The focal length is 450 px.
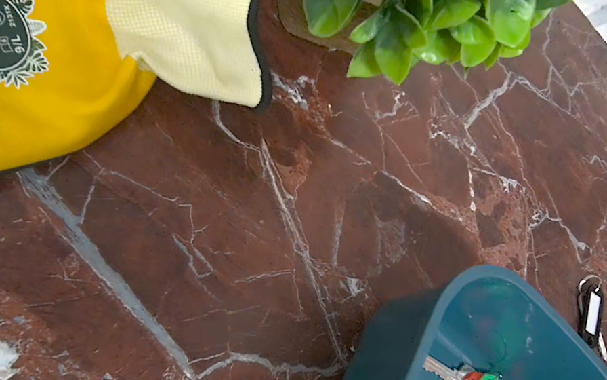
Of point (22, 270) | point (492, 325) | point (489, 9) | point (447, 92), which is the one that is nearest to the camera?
point (22, 270)

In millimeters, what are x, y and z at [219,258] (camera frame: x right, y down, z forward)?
(-42, 32, 219)

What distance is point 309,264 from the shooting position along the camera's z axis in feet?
0.81

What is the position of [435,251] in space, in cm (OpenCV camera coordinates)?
(8.4, 3.9, 30.1)

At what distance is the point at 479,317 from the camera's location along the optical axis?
258mm

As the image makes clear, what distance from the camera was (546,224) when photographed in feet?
1.22

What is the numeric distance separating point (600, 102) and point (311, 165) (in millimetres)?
341

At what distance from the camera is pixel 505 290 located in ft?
0.76

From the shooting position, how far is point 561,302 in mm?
360

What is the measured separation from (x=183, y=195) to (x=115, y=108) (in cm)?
4.9

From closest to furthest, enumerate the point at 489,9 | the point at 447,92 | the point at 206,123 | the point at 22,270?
the point at 22,270
the point at 489,9
the point at 206,123
the point at 447,92

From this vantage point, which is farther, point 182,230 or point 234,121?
point 234,121

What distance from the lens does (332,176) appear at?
0.27 metres

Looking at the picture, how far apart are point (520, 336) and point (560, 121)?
0.23 metres

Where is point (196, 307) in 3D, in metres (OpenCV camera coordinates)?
(-0.051, 0.052, 0.207)

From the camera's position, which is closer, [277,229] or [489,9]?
[489,9]

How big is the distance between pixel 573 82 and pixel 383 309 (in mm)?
320

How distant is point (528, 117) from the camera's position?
39.4cm

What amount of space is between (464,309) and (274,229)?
0.372 feet

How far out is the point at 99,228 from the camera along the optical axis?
0.19 metres

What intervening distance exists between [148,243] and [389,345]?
120 millimetres

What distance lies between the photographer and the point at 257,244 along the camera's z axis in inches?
9.15

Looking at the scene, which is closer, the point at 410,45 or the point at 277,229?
the point at 410,45
